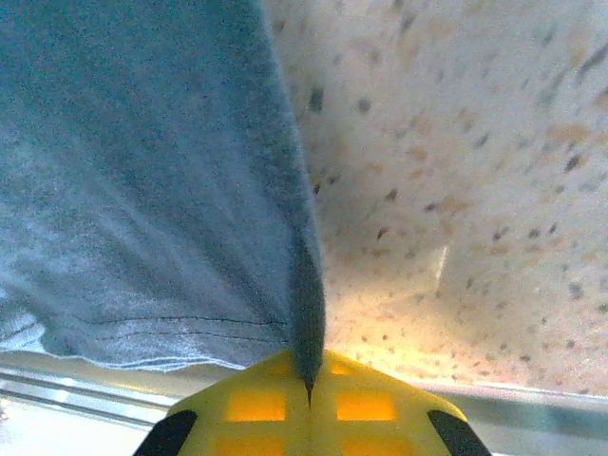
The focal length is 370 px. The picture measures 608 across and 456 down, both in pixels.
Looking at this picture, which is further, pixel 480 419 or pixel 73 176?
pixel 480 419

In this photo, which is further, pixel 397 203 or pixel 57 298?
pixel 57 298

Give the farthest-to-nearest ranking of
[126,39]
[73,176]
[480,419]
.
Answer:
[480,419]
[73,176]
[126,39]

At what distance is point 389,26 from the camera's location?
0.048 m

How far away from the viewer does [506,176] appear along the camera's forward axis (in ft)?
0.185

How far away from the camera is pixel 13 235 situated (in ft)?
0.323

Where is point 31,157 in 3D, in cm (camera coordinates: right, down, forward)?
(-6.0, -1.6, 8.0)

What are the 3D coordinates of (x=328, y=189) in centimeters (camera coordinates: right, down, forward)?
(0.4, -0.8, 6.7)

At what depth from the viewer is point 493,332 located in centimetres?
8.1

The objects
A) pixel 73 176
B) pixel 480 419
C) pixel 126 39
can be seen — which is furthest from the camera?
pixel 480 419

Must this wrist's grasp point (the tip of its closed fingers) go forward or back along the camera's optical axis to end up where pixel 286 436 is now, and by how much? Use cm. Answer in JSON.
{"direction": "back", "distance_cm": 3.7}

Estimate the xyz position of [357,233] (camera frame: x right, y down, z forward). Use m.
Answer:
(0.010, 0.000, 0.073)

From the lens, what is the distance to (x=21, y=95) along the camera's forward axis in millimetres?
70

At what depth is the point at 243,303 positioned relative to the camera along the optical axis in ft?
0.300

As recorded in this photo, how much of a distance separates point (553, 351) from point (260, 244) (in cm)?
6.7

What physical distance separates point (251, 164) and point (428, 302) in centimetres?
4.7

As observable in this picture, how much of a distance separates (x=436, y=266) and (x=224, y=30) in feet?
0.181

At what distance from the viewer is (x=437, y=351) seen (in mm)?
90

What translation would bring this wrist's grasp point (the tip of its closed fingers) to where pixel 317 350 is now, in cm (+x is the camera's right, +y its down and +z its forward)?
(0.1, -0.7, -0.7)

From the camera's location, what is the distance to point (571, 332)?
74 mm

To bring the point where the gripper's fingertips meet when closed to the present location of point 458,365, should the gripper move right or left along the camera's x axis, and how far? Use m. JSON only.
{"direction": "right", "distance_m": 0.037}

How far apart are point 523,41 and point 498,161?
17mm

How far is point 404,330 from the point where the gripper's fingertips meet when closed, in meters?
0.025

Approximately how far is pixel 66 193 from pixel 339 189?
2.51 inches

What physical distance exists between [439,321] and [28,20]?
0.096 metres

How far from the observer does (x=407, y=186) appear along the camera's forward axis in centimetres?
6.3

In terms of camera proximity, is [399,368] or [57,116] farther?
[399,368]
